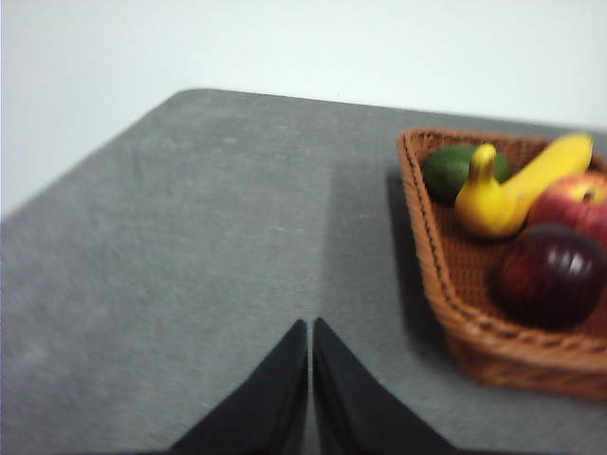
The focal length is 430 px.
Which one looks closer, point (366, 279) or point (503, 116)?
point (366, 279)

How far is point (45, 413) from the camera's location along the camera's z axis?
0.216 m

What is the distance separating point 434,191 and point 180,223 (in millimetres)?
234

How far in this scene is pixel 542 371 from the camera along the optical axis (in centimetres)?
22.9

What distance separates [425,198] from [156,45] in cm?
55.8

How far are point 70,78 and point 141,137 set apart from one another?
1.024 feet

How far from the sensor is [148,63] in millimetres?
696

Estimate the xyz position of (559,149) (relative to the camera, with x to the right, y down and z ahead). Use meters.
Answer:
(0.227, -0.072, 0.396)

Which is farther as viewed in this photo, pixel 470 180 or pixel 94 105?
pixel 94 105

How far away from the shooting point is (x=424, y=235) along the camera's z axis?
274mm

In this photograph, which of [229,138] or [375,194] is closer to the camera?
[375,194]

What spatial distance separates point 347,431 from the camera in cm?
7.1

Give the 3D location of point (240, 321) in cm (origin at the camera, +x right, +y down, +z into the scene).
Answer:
(-4.6, 6.1, 28.0)

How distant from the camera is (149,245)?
1.111ft

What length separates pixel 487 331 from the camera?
210 mm

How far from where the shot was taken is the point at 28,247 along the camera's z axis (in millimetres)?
324

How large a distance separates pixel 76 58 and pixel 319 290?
63.0 cm

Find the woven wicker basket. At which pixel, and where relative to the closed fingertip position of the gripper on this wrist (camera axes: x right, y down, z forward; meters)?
[431,256], offset (0.070, -0.013, 0.131)
